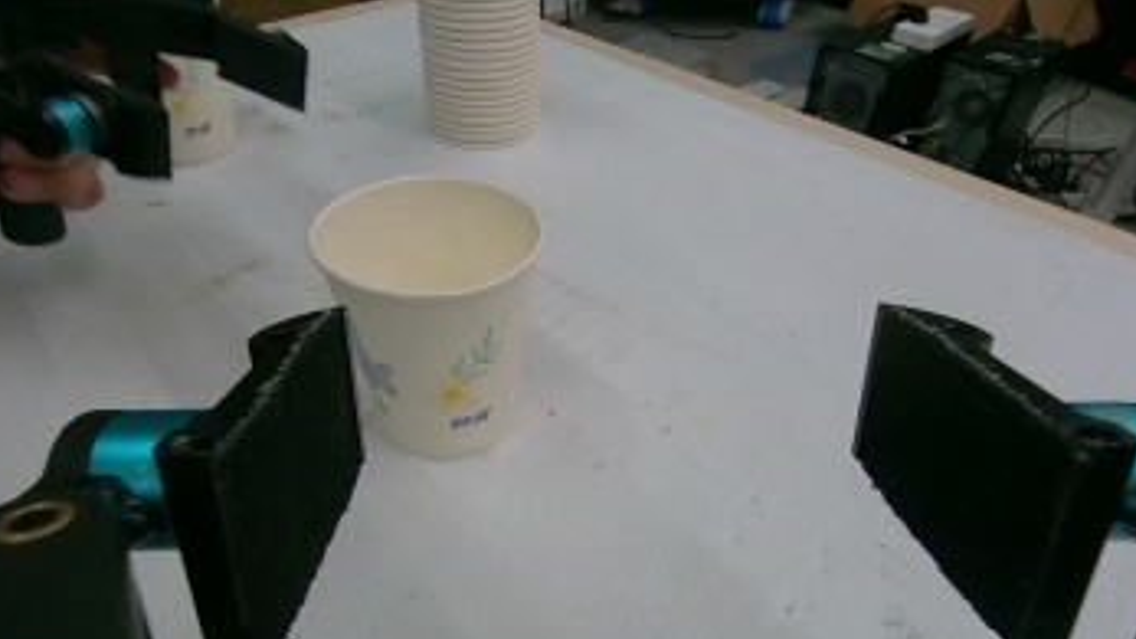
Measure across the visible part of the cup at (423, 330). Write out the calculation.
Real span ≈ 9.7 cm
Edges: (423, 178), (423, 453)
Span in pixels = 453 - 178 = 275 px
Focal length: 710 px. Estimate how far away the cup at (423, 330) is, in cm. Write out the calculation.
Distance from the camera = focal length · real span / span in pixels = 710 · 9.7 / 275 = 25.0 cm
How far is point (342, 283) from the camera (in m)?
0.211
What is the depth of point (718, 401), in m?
0.285
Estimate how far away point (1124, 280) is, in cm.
35.5
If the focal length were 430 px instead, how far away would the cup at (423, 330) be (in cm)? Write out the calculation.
Distance from the camera = focal length · real span / span in pixels = 430 · 9.7 / 275 = 15.2 cm
